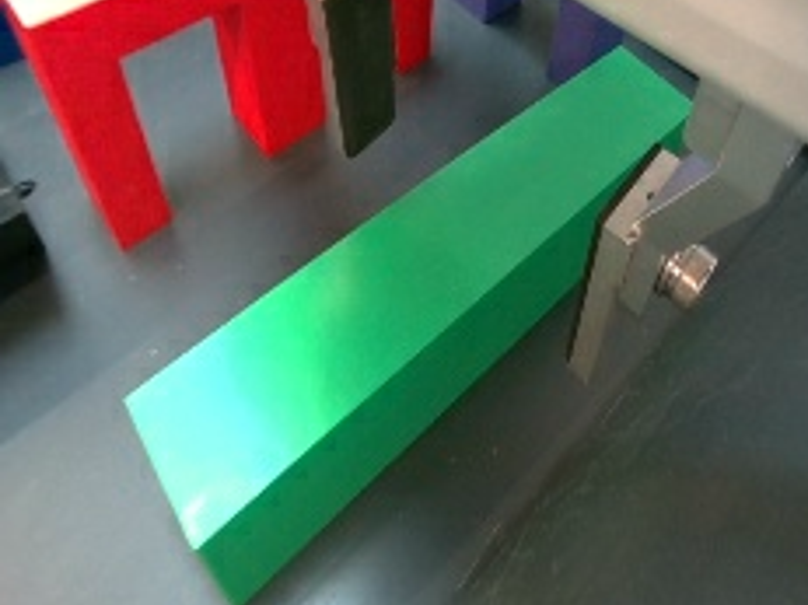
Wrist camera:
the green bar located at <257, 438> end-to-end length (centimetres): 20
the green bar located at <257, 438> distance from viewpoint (centimetres): 13
